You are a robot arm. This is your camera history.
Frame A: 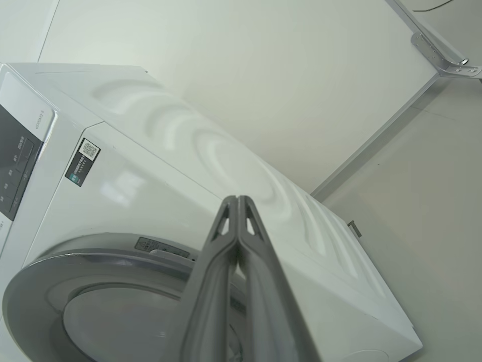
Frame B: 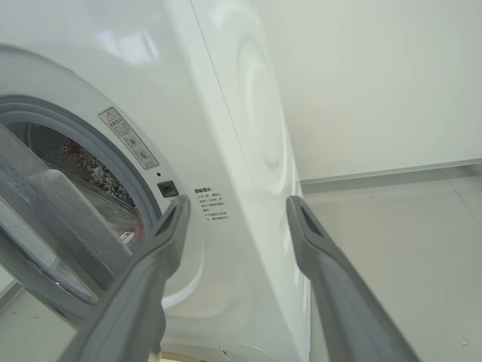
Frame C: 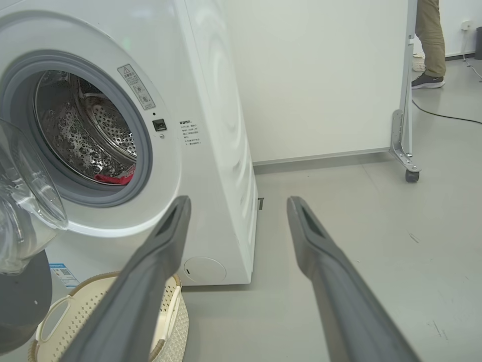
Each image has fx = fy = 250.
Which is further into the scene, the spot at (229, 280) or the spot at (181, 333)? The spot at (229, 280).
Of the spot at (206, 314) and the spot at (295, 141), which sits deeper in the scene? The spot at (295, 141).
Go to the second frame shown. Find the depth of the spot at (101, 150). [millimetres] 289 millimeters.
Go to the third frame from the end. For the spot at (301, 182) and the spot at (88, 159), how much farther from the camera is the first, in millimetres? 666 millimeters.
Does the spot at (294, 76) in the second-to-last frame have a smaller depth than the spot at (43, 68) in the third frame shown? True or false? False.
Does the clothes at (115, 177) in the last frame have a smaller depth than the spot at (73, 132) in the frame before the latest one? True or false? False.
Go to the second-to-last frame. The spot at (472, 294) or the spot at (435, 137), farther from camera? The spot at (435, 137).
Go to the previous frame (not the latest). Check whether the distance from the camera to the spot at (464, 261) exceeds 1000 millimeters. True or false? False.
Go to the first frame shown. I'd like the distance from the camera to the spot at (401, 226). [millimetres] 679 millimeters.
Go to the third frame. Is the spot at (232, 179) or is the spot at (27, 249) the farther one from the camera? The spot at (232, 179).
